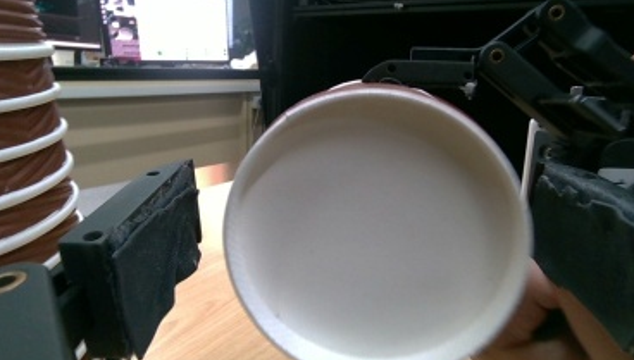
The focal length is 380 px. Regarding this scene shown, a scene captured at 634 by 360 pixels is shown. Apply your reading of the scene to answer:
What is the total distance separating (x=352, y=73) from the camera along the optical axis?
1.495 metres

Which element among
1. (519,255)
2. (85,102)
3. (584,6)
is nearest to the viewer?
(519,255)

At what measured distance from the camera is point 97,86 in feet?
4.505

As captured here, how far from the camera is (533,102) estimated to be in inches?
5.08

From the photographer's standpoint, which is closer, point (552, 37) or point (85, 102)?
point (552, 37)

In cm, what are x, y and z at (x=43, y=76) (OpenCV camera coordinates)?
(-9.0, -3.4, 12.4)

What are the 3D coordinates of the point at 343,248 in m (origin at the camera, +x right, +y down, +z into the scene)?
(0.007, 0.018, 0.097)

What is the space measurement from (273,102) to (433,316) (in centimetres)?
154.6

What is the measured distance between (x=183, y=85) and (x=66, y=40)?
1.706ft

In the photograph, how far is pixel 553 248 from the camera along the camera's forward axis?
0.281 ft

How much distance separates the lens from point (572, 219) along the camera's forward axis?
7.9 cm

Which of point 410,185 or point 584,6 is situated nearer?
point 410,185

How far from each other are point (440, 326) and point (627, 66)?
0.107 meters

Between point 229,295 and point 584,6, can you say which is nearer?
point 229,295

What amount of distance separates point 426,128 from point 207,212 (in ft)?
1.492

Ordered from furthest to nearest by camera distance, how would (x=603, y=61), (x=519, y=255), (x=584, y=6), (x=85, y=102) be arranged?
(x=85, y=102)
(x=584, y=6)
(x=603, y=61)
(x=519, y=255)

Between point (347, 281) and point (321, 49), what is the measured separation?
1587mm

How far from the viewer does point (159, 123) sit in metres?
1.612

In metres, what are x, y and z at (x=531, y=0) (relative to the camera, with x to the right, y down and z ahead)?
(0.565, -0.472, 0.957)

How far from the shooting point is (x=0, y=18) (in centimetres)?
11.0

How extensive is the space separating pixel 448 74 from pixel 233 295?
27.8cm

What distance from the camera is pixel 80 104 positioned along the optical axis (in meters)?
1.371

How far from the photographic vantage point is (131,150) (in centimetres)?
155.2
